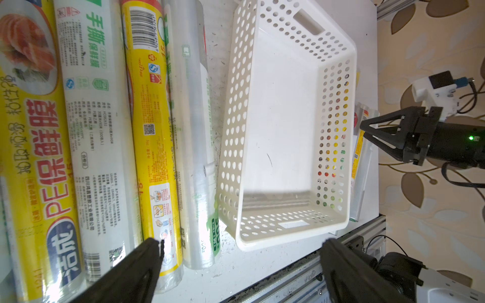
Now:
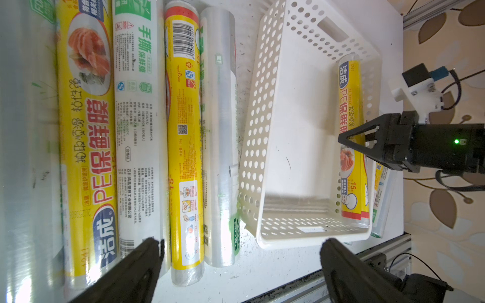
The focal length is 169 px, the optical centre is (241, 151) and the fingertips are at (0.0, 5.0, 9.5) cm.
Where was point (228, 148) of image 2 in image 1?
[202, 146]
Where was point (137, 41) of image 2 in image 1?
[86, 31]
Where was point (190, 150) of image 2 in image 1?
[160, 151]
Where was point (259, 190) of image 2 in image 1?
[238, 192]
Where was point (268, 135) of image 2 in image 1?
[245, 135]
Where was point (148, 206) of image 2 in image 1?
[114, 215]
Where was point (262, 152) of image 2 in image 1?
[239, 153]
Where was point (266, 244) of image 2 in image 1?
[247, 245]
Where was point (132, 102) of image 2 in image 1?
[86, 101]
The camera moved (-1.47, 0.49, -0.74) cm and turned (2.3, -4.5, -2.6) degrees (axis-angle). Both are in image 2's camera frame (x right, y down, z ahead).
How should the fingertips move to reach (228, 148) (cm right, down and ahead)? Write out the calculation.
In image 1: (202, 146)
Lens distortion: small
Without the rotation = (202, 146) rotated by (-2.3, 4.5, 2.6) degrees = (216, 151)
Shift in x = 216 - 228 = -12 px
Pixels from centre = 216 - 241 = -25 px
Depth = (focal length × move right - pixels from centre × move ahead) / shift = (169 × (-1.47) - (-25) × (-0.74)) / (-12) = (-248.43 - 18.5) / (-12) = -266.93 / (-12) = 22.2 cm
Right of the camera = (x - centre x) × depth / focal length = (228 - 241) × 22.2 / 169 = -1.7 cm
Down from the camera = (y - centre y) × depth / focal length = (148 - 151) × 22.2 / 169 = -0.4 cm
Offset = (right, down, depth) - fingertips = (-1.7, -0.4, 22.2) - (0.0, 5.0, 9.5) = (-1.7, -5.4, 12.7) cm
Between the fingers? no
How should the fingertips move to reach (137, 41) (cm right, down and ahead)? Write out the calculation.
In image 1: (86, 31)
Lens distortion: small
Without the rotation = (86, 31) rotated by (-2.3, 4.5, 2.6) degrees = (117, 42)
Shift in x = 117 - 137 = -20 px
Pixels from centre = 117 - 241 = -124 px
Depth = (focal length × move right - pixels from centre × move ahead) / shift = (169 × (-1.47) - (-124) × (-0.74)) / (-20) = (-248.43 - 91.76) / (-20) = -340.19 / (-20) = 17.0 cm
Right of the camera ≈ -10.5 cm
Down from the camera ≈ -10.3 cm
Offset = (right, down, depth) - fingertips = (-10.5, -10.3, 17.0) - (0.0, 5.0, 9.5) = (-10.5, -15.3, 7.5) cm
Between the fingers? no
